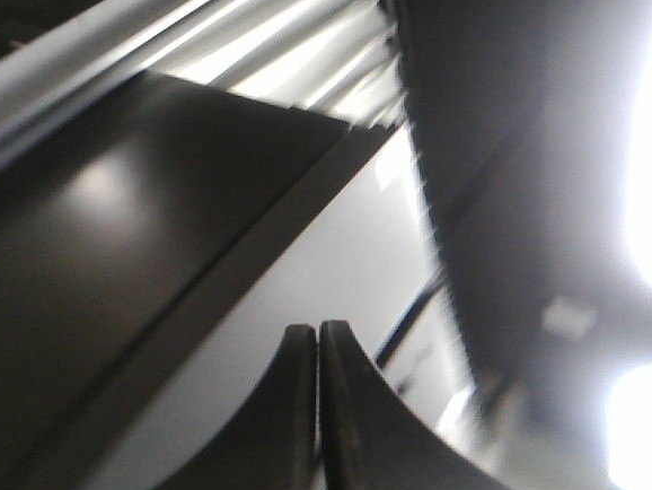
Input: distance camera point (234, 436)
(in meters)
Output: The depth is 0.077 m.
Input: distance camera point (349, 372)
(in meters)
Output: The depth is 0.093 m.
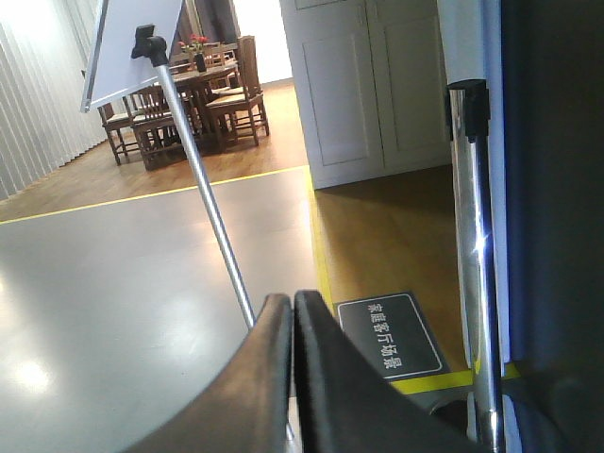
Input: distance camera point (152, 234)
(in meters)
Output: The depth is 2.847 m.
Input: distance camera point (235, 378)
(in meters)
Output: The depth is 0.078 m.
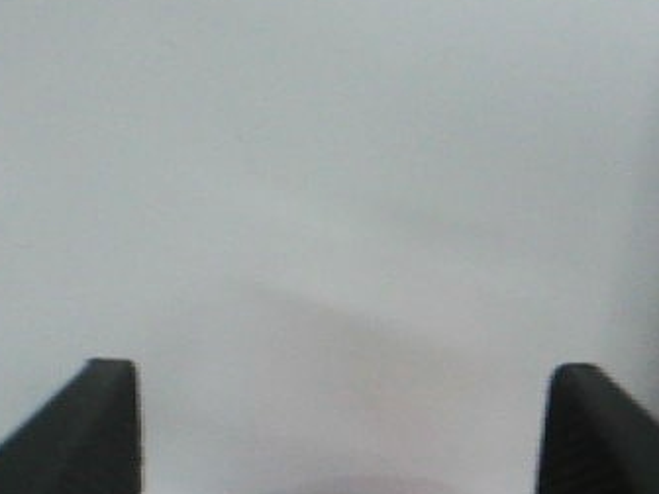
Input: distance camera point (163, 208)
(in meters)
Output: The depth is 0.198 m.
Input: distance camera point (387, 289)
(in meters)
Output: The depth is 0.213 m.
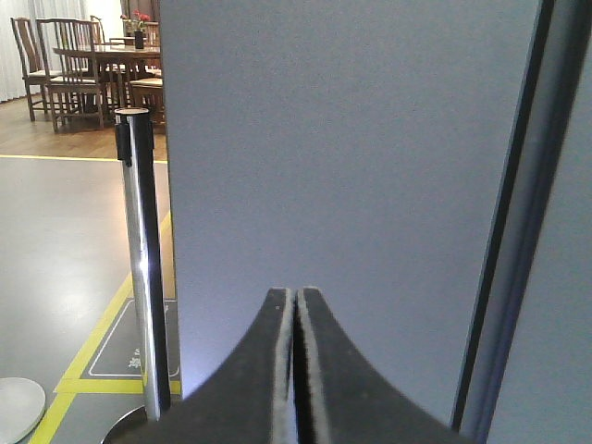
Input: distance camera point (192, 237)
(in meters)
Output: The depth is 0.543 m.
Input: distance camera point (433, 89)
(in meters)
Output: The depth is 0.488 m.
